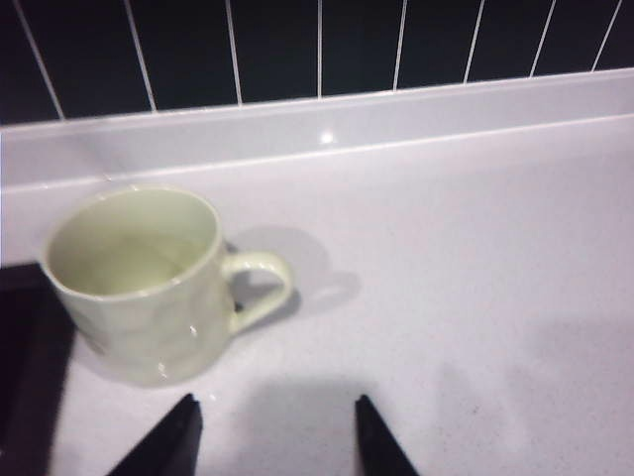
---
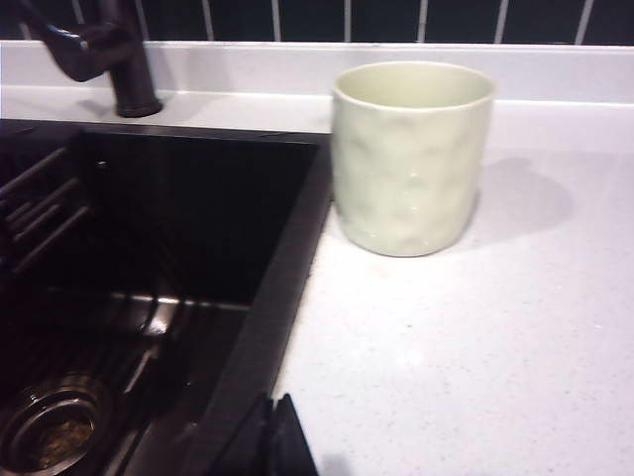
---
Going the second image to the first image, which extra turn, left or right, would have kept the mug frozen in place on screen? Left.
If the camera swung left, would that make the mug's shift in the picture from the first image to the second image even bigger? Yes.
